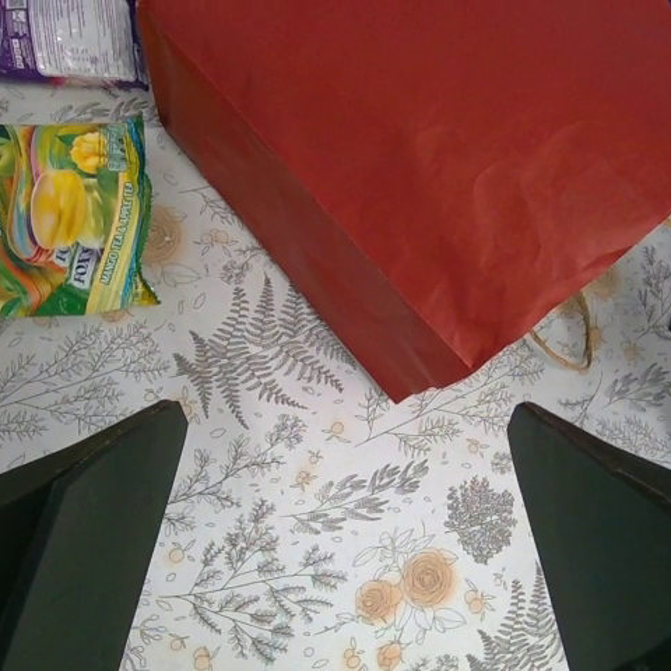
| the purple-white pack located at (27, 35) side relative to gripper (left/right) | left |
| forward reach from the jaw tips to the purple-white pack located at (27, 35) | 29.6 centimeters |
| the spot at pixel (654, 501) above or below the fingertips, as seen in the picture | below |
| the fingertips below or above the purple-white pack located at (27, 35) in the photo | below |
